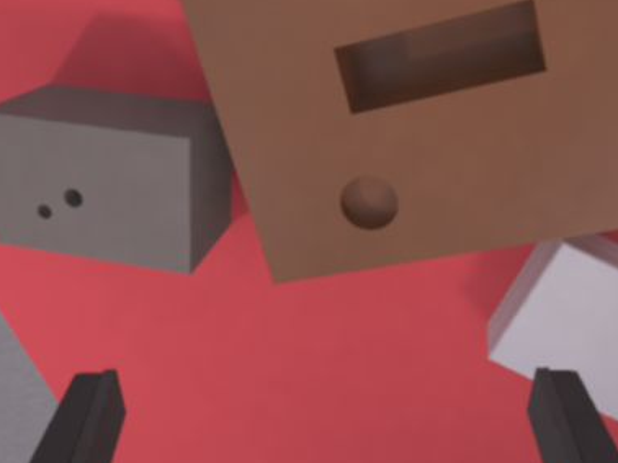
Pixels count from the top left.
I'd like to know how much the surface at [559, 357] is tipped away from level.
0 degrees

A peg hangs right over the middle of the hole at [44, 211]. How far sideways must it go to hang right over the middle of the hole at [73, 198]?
1.7 centimeters

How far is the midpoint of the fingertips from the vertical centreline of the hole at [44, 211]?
16.7 centimeters

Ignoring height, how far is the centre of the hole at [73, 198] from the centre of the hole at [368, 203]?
12.9 centimeters

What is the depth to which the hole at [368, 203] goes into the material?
0.9 centimeters

